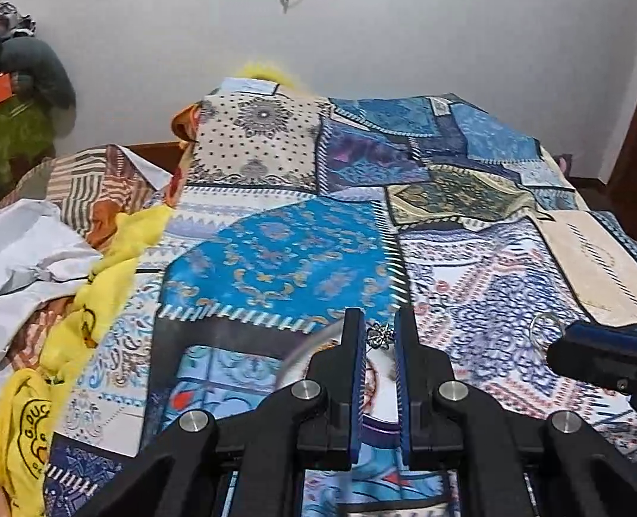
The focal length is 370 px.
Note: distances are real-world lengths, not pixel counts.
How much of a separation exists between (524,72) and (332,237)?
1627 millimetres

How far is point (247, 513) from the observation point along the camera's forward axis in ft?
0.171

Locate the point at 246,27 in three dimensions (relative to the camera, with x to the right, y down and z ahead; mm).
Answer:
(-321, -888, 1211)

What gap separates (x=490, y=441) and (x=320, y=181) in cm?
57.9

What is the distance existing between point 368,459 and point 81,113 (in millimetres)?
1744

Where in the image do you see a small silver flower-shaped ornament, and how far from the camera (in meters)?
(381,336), 0.298 meters

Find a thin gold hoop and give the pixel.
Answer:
(545, 324)

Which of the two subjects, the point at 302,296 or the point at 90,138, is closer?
the point at 302,296

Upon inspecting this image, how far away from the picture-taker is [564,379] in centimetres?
21.5

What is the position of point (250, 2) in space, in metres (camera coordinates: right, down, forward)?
(-0.308, -0.967, 1.147)

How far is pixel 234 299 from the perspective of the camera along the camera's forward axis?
30.6 cm

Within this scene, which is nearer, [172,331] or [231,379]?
[231,379]

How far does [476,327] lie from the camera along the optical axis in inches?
11.50

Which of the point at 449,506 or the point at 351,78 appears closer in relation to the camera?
the point at 449,506

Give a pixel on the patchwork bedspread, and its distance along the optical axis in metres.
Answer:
(286, 261), 0.360 metres

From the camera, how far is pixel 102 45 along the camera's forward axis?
114.3cm

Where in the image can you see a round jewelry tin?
(305, 350)

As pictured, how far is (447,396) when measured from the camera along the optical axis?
0.252ft

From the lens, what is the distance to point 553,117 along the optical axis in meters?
1.559

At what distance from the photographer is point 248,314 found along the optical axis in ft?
0.984

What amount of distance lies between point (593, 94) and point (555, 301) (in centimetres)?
199.9
